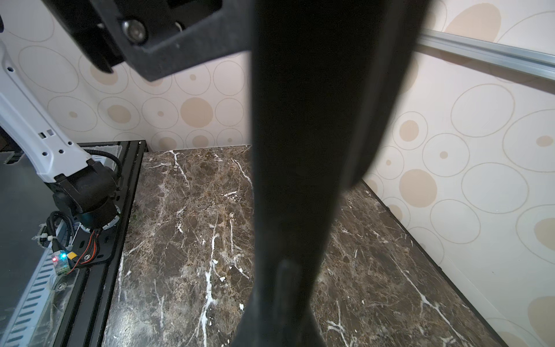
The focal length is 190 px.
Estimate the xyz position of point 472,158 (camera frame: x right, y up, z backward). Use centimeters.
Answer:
(44.6, 3.0, -44.5)

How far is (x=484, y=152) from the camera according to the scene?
42.4cm

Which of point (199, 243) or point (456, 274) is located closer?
point (199, 243)

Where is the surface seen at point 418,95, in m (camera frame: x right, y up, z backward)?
(0.392, 0.198, -0.538)

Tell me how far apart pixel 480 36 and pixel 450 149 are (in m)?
0.227

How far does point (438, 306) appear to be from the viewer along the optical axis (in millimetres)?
427

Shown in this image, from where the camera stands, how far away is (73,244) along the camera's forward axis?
0.388m

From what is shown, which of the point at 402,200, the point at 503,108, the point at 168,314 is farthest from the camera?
the point at 402,200

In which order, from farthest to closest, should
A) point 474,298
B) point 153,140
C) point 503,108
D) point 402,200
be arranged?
point 153,140
point 402,200
point 474,298
point 503,108

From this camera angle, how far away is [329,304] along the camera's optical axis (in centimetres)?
39.4

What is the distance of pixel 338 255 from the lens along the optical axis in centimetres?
47.7

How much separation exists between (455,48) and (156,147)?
885 mm

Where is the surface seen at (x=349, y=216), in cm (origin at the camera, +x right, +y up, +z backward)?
(21.2, -12.4, -57.3)

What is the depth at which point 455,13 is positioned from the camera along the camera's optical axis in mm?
443

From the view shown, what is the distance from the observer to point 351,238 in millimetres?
518

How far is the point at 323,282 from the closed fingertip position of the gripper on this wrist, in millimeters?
387

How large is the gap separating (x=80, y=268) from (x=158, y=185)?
0.225 metres

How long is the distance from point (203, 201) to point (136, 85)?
1.253 feet

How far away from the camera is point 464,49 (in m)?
0.412

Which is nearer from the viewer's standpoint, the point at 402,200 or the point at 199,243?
the point at 199,243

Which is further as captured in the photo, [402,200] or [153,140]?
[153,140]

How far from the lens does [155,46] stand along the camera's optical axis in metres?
0.069

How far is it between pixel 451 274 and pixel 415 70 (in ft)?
1.689

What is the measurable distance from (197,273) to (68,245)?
27.0cm

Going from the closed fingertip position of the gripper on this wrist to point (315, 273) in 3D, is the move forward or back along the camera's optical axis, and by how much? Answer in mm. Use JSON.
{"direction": "back", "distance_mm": 26}

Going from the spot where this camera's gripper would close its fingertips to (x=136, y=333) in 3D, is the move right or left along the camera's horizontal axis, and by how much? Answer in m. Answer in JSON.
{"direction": "left", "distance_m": 0.229}

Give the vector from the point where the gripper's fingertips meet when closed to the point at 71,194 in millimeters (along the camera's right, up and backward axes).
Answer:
(-345, 15, -232)
